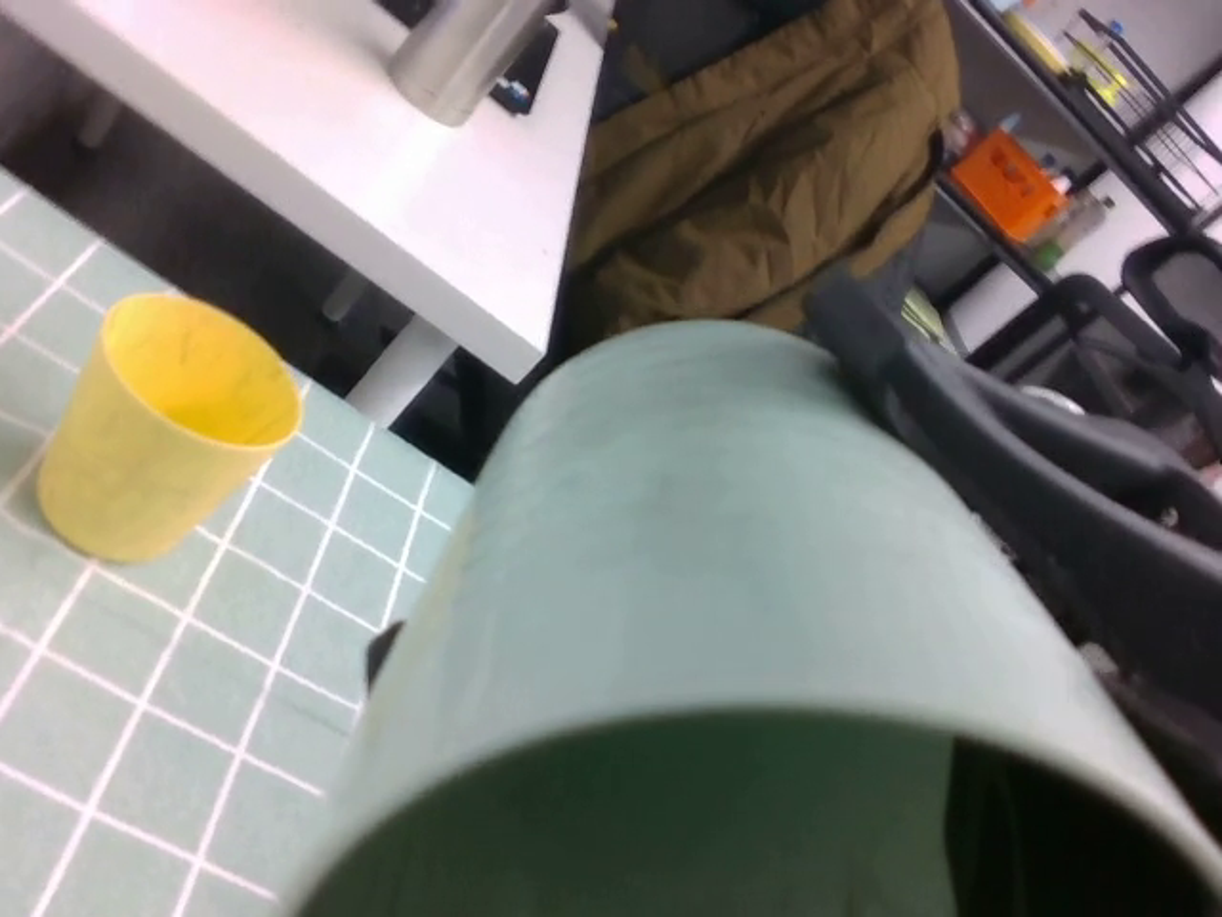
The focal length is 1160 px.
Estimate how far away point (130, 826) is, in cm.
38.0
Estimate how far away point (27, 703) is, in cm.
38.4
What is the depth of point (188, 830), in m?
0.393
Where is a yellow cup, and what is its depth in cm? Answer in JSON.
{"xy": [161, 430], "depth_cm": 39.2}
